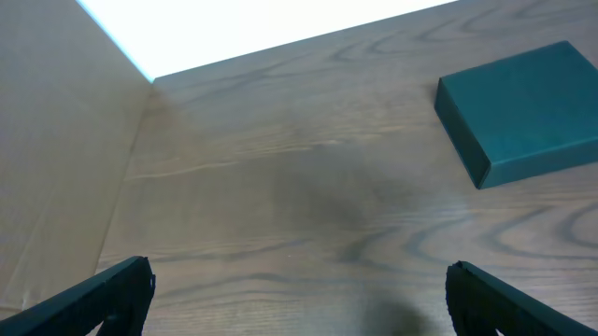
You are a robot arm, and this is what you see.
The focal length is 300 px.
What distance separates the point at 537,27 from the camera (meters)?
Approx. 0.608 m
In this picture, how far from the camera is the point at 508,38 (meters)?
Approx. 0.613 m
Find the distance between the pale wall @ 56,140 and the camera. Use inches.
Approx. 21.9 in
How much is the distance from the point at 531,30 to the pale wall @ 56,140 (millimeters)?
Approx. 949 mm
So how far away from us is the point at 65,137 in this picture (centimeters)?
Approx. 57.6 cm
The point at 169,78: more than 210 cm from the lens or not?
No
